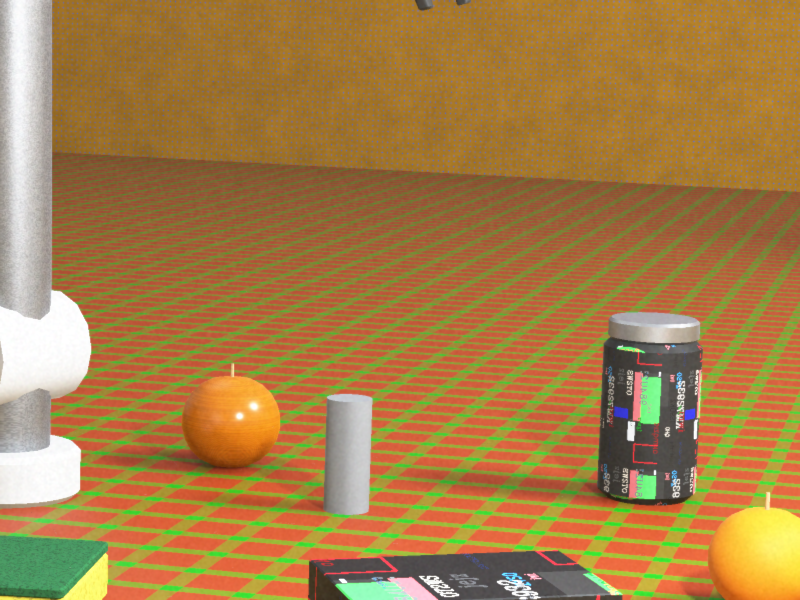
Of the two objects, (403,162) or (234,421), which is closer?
(234,421)

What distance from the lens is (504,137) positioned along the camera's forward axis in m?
4.610

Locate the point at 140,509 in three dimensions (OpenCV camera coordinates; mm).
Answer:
(-179, 144, 1623)

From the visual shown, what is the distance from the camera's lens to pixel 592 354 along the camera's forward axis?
7.833ft

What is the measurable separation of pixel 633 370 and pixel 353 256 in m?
1.516

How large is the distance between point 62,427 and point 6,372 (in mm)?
318

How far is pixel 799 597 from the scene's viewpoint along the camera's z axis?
4.554 ft

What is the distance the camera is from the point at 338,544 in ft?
5.059

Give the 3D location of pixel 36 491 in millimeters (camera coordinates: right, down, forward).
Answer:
(-249, 131, 1615)

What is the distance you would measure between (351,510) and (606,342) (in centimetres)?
22.9

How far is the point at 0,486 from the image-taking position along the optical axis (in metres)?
1.606

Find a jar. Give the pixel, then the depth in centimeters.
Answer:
[650, 408], 167.7 centimeters

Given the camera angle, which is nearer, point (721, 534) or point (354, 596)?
point (354, 596)

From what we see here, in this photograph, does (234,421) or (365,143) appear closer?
(234,421)

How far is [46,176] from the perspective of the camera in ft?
5.318

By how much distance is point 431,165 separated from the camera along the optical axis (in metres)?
4.651

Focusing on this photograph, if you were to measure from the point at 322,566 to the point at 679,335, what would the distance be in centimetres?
44.7

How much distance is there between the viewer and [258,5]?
469.4 centimetres
